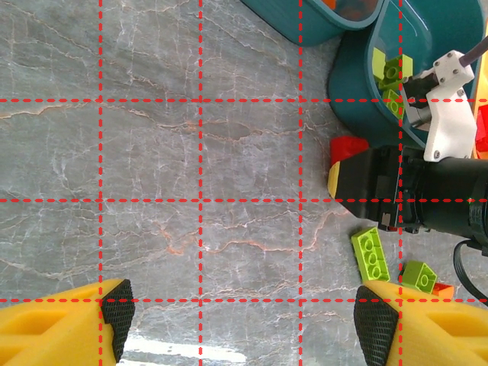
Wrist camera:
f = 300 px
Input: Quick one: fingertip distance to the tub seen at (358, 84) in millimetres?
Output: I estimate 246 millimetres.
